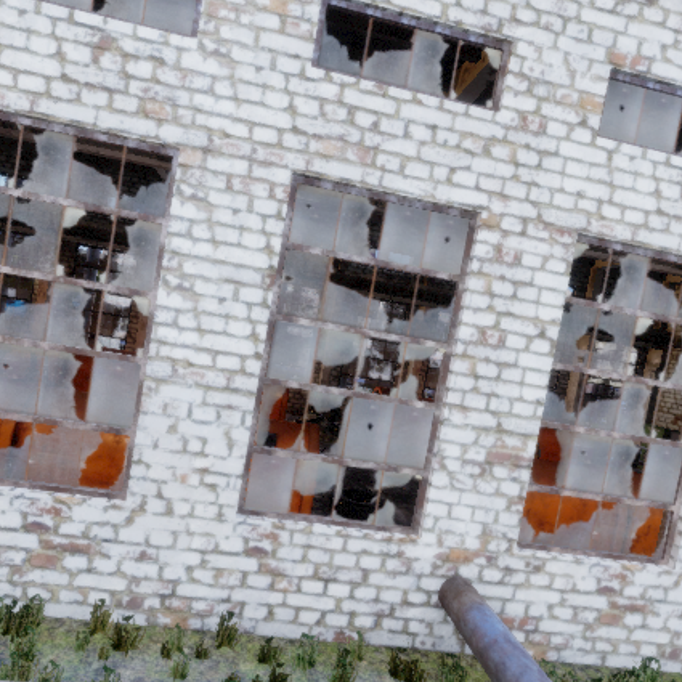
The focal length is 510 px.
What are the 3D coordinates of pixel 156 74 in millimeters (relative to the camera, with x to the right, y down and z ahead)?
(-2551, -3643, 7105)

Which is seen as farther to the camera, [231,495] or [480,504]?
[480,504]

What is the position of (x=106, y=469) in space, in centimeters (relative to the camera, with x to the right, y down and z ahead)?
(-466, 256, 988)

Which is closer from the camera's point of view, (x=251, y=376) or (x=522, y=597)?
(x=251, y=376)

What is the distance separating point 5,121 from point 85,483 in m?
6.51

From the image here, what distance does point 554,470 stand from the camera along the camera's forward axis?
12076 millimetres

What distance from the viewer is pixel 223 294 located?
24.1 ft

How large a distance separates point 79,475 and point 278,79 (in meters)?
8.02

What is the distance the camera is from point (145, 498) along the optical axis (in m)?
7.27

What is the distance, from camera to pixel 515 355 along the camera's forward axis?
26.7 ft

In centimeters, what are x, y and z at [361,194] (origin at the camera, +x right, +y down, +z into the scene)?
(29, -216, 779)

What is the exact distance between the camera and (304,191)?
837 cm

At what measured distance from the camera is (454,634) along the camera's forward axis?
8150 millimetres

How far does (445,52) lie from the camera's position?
35.9 feet

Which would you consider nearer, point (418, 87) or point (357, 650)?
point (357, 650)

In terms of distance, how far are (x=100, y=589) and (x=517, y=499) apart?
650 centimetres

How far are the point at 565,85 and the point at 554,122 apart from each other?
0.57 meters

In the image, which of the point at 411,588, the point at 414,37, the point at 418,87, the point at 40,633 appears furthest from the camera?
the point at 418,87

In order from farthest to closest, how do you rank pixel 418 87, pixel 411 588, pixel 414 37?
pixel 418 87, pixel 414 37, pixel 411 588

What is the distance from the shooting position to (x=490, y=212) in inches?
314

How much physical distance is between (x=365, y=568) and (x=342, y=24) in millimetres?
10199

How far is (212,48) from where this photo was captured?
722cm

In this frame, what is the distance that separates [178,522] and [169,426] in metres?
1.44
